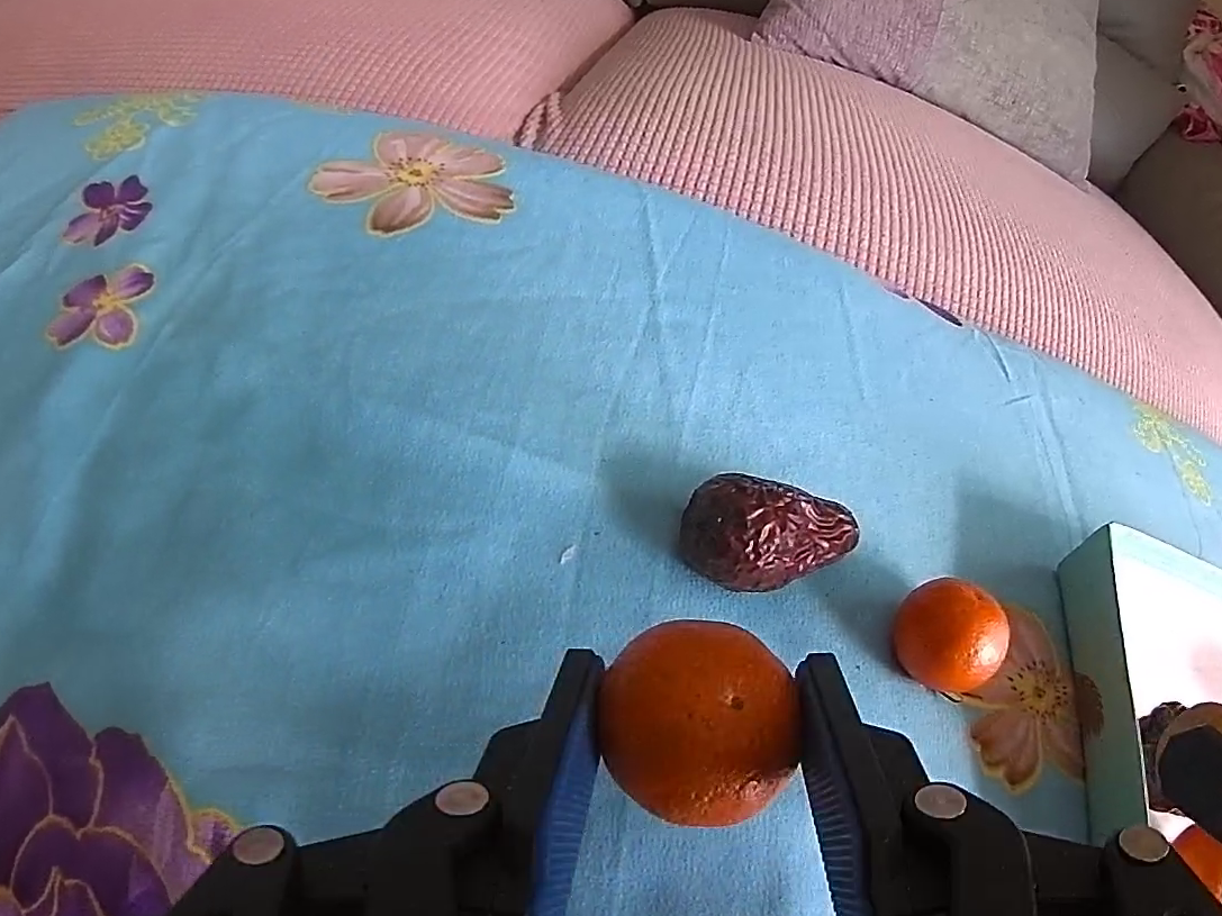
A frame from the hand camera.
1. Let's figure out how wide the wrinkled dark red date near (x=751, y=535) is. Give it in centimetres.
I'd put it at 3.0 cm.
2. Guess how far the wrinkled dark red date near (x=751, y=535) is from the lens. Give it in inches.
It's roughly 7.0 in from the lens.
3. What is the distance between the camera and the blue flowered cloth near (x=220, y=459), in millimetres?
Around 159 mm.
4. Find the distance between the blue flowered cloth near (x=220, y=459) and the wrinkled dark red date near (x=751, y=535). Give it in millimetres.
Roughly 148 mm in a straight line.
